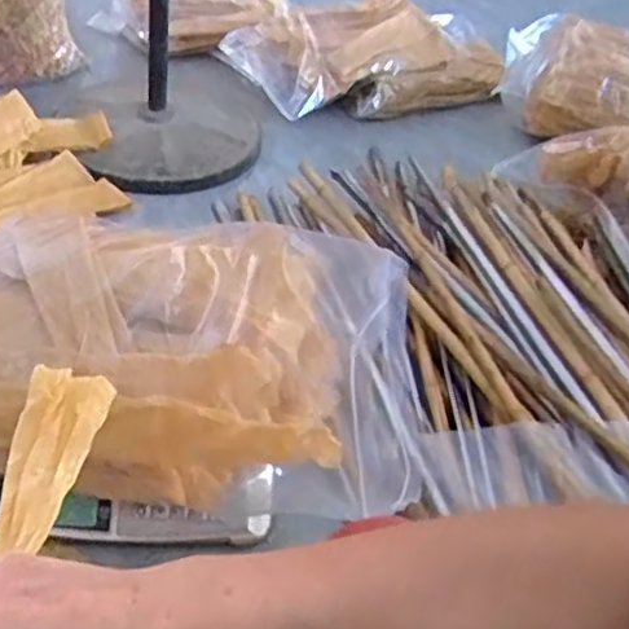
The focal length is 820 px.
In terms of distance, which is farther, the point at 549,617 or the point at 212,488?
the point at 212,488

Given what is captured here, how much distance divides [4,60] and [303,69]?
573mm

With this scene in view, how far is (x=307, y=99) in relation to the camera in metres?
1.55

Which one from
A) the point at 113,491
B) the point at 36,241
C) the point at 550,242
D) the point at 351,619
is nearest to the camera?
the point at 351,619

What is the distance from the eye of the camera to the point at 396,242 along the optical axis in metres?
1.23

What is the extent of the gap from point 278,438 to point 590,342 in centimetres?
54.1

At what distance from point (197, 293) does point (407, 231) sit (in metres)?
0.55

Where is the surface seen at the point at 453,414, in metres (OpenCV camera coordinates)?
(0.167, 0.121, 1.041)

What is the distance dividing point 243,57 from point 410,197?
1.668 ft

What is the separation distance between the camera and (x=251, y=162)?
1.41 metres

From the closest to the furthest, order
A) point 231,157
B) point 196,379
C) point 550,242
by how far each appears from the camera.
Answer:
point 196,379, point 550,242, point 231,157

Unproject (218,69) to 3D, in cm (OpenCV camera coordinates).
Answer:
(-19.7, -50.1, 163.0)

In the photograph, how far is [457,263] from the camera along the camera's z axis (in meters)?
1.19

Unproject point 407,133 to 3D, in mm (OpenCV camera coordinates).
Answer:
(180, -357, 1620)

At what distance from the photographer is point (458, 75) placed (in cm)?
168.9

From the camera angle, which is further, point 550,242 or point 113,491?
point 550,242

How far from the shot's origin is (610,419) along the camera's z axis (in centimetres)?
97.6

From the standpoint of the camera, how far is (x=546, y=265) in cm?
119.4

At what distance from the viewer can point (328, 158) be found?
1537 millimetres

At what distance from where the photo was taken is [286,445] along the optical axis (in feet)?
2.24

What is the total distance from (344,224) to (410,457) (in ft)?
1.37

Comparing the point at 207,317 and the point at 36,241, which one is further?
the point at 36,241

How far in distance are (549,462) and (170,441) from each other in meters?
0.45
